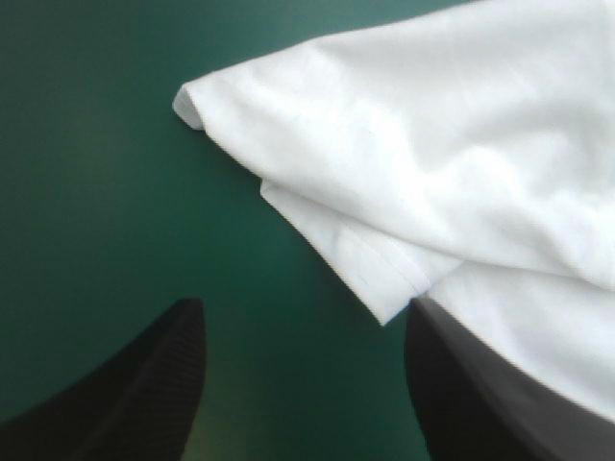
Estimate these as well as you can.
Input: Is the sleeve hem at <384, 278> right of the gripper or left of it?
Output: Right
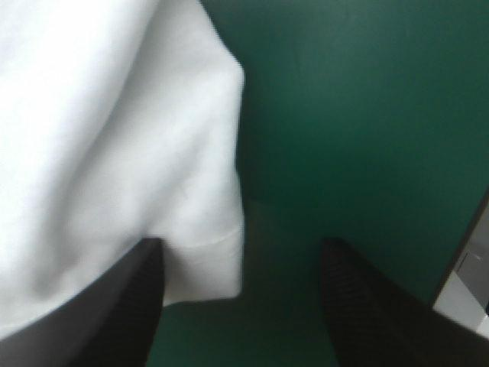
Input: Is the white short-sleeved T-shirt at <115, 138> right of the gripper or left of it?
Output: Left
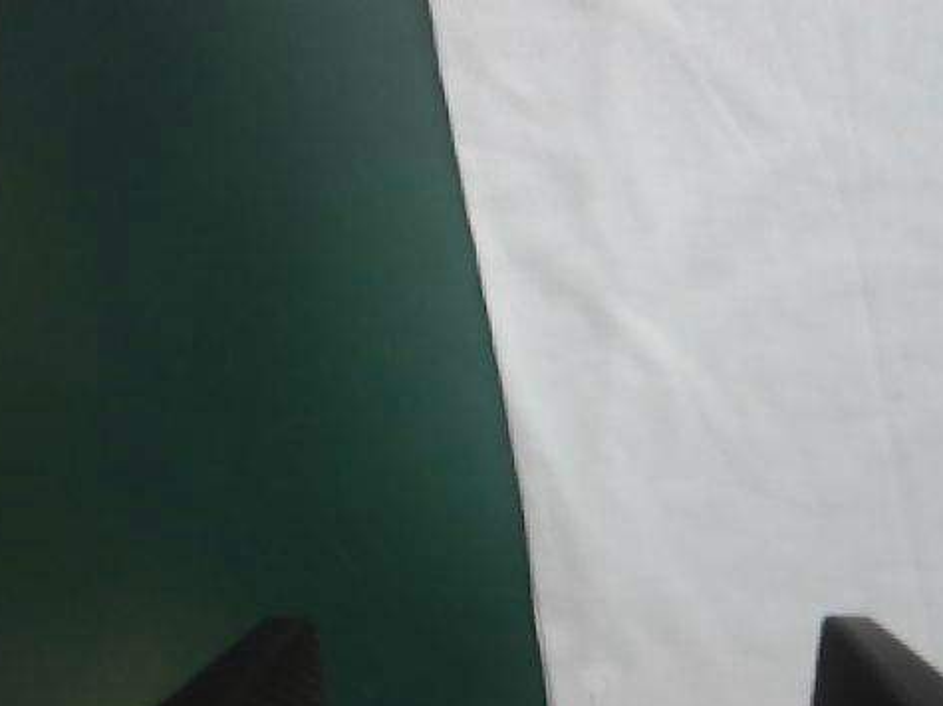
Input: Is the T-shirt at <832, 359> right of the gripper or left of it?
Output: Right
